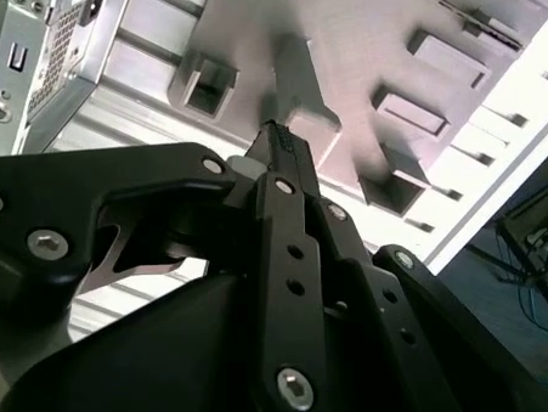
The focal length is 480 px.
distance from camera to the point at 455,203?
Roughly 435 millimeters.
How distant is the point at 428,390 from the point at 510,129?
Roughly 369 millimeters.
What's the as-the-crow-flies distance from the point at 455,178 to the point at 41,21?
Roughly 349 millimeters.
What's the range from the camera to the point at 510,129?
Roughly 395 millimeters.
Could you figure out which of the point at 455,178 and the point at 314,152 is farther away?
The point at 455,178.
Going by depth from the camera, is the point at 41,21 the nearer one relative to the point at 428,390?
No.
What's the camera's distance to the point at 388,269?
Roughly 121 millimeters.
